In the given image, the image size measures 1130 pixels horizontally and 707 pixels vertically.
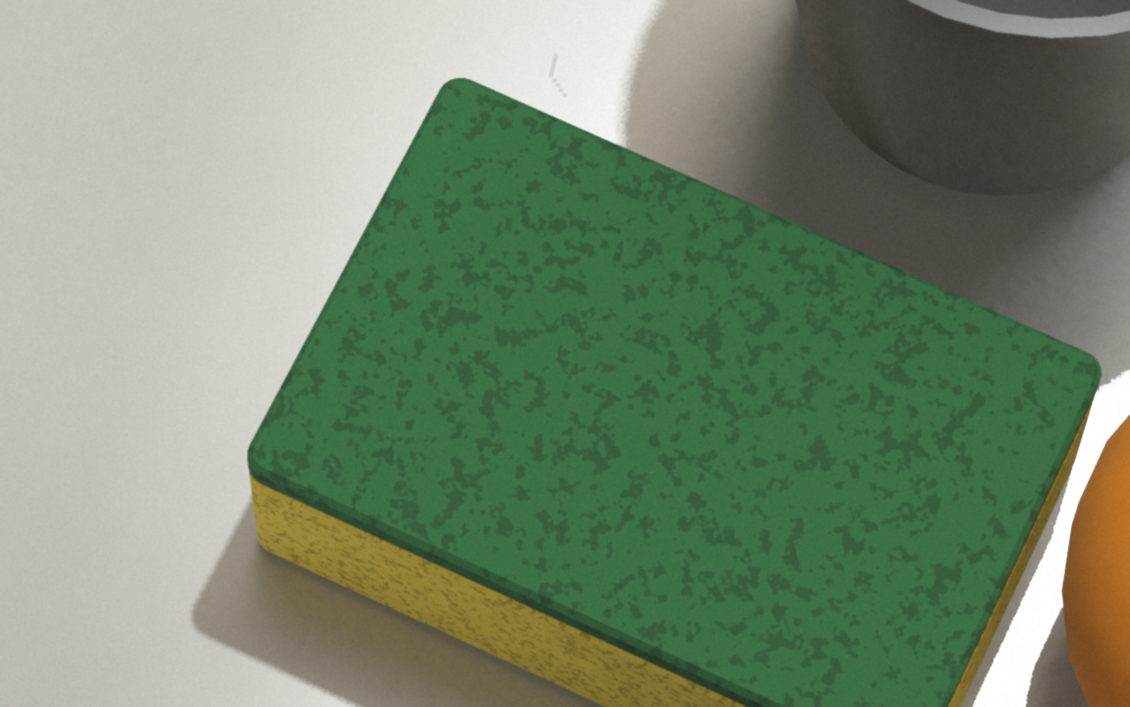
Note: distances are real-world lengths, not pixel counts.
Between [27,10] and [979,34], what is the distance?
17.4 cm

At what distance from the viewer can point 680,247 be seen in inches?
30.44

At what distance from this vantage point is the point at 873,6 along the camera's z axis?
0.746 metres

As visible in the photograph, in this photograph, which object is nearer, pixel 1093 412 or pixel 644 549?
pixel 644 549

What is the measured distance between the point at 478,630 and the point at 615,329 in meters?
0.052

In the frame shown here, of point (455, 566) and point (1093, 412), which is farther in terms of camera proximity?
point (1093, 412)

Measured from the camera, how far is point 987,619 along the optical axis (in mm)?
753

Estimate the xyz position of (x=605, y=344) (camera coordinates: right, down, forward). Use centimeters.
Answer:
(0.6, -0.1, 76.7)

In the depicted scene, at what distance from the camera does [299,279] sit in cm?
81.1

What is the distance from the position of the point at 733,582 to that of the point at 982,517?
0.127 ft

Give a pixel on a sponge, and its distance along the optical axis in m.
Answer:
(660, 432), 0.762 m

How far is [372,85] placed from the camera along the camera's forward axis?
2.703 feet

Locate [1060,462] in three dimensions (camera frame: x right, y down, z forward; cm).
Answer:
(7.4, 1.6, 76.2)

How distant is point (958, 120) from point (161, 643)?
147mm

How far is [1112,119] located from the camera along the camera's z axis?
2.570 feet

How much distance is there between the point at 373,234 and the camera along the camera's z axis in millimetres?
773

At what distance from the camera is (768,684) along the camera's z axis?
2.454ft
